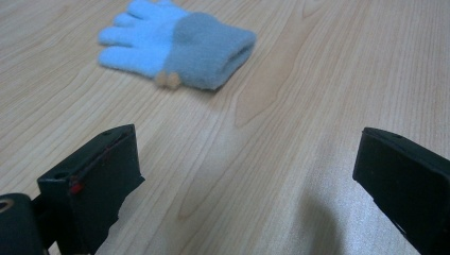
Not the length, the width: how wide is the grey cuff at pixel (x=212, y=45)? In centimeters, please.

5.3 centimeters.

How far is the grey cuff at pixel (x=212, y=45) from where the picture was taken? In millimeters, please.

155 millimeters.

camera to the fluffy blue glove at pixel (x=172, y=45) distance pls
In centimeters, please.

16.8 centimeters.

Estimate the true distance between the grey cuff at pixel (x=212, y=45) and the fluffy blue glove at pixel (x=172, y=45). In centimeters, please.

3.3 centimeters.

